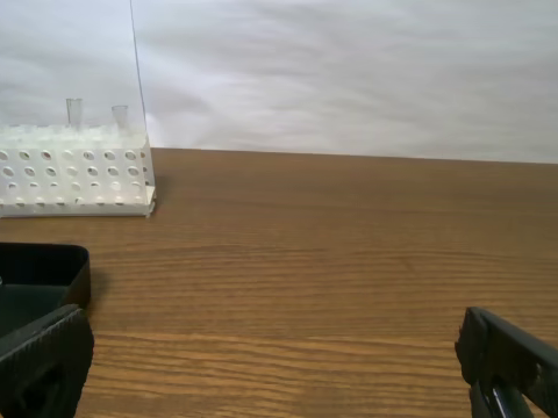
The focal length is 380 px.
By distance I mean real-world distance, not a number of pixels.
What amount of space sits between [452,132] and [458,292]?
13.57 inches

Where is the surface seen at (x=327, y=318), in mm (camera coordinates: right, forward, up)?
(42, 332, -96)

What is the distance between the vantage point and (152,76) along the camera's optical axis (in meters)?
0.57

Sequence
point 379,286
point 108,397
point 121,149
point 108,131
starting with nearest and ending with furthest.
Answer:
point 108,397 → point 379,286 → point 121,149 → point 108,131

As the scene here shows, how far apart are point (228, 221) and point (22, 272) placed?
212 mm

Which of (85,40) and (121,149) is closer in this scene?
(121,149)

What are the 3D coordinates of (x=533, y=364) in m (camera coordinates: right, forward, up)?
(0.048, 0.072, -0.030)

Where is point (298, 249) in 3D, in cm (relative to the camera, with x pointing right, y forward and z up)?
(2.1, 41.6, -4.4)

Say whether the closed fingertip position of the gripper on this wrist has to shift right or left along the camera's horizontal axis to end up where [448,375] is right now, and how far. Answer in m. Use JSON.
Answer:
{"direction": "right", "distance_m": 0.130}

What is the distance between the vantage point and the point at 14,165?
402 mm

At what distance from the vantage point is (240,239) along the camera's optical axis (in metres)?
0.42

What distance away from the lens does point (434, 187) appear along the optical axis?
1.827 ft

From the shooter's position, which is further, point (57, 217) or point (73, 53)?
point (73, 53)

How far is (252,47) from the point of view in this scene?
1.808 feet

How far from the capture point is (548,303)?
1.192 ft

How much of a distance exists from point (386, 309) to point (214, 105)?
0.41m

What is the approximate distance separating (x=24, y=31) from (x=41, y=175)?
26.8 centimetres

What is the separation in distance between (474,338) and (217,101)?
0.56 meters

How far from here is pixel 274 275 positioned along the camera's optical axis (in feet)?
1.24

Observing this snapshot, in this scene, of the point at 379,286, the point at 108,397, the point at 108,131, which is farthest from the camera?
the point at 108,131

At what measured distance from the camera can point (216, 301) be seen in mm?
343

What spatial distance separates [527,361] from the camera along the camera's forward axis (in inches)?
2.91

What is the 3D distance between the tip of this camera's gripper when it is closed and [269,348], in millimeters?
218

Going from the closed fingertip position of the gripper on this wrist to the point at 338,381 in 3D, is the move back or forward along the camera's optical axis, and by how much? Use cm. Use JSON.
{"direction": "forward", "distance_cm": 18.1}

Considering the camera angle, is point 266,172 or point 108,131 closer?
point 108,131

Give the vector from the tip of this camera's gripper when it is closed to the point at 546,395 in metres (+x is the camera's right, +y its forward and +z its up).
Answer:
(0.049, -0.031, -0.002)

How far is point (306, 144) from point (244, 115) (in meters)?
0.11
